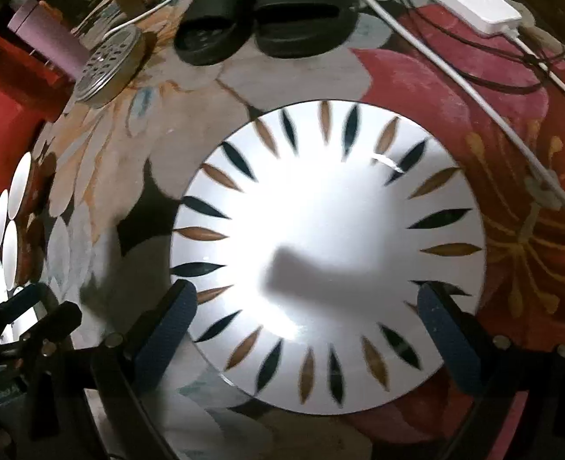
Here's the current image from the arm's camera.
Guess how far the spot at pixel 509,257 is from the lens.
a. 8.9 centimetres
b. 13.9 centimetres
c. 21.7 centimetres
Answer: b
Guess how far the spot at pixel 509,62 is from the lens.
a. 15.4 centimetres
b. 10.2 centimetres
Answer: a
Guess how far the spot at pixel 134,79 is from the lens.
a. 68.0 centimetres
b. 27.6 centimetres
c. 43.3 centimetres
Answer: b
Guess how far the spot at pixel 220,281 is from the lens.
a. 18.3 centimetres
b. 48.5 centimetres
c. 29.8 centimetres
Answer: a
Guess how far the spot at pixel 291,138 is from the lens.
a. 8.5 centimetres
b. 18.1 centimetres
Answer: b
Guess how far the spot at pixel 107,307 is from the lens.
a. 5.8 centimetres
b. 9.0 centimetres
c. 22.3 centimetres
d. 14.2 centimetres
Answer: c
